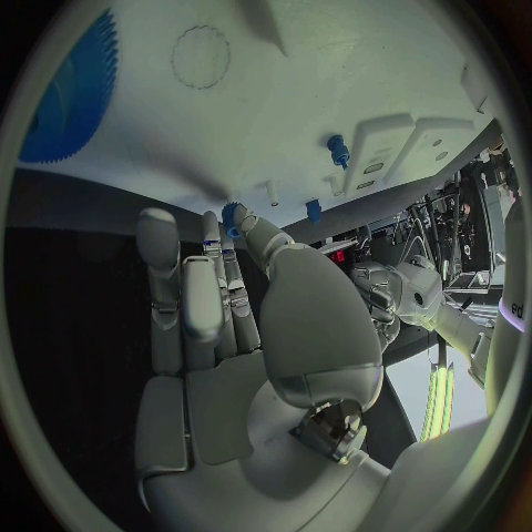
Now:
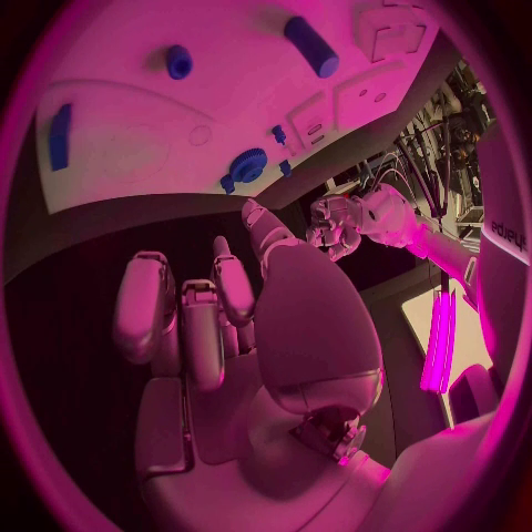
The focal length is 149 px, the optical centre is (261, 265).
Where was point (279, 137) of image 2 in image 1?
[339, 157]
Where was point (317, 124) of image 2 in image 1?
[379, 162]
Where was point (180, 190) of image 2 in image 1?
[149, 189]
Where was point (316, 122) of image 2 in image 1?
[381, 158]
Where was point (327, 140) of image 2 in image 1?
[370, 189]
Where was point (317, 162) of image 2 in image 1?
[339, 213]
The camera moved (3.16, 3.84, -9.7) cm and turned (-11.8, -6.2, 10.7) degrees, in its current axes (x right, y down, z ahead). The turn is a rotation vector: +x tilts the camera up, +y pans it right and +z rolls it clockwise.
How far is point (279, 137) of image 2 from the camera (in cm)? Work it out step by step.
Match in image 1: (339, 157)
Lens distortion: too large to triangulate
Estimated depth ~ 16.8 cm
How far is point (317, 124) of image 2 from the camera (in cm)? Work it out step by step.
Match in image 1: (379, 162)
Lens distortion: too large to triangulate
Estimated depth ~ 17.5 cm
